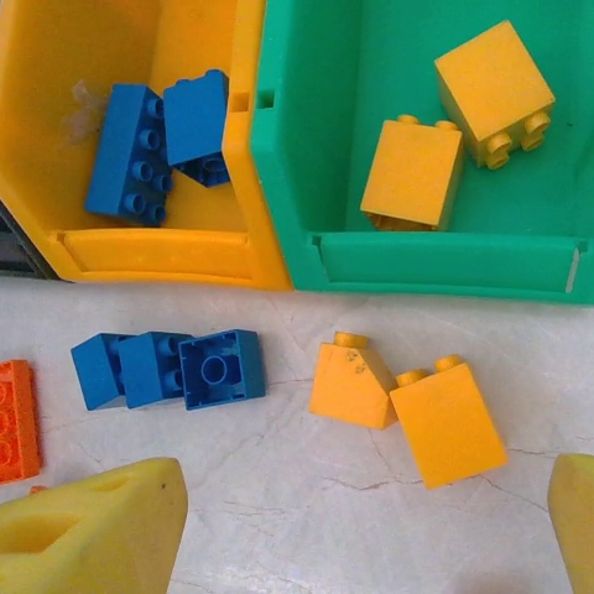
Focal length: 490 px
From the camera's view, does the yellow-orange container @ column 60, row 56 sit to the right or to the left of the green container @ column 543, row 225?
Left
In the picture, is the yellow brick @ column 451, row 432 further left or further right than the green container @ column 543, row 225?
Left
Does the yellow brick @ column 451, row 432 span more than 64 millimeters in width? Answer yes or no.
No
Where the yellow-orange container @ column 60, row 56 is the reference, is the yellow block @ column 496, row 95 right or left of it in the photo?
Right
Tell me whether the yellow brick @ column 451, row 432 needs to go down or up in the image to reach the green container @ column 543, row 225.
Up
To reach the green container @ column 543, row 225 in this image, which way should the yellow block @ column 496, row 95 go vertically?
Down
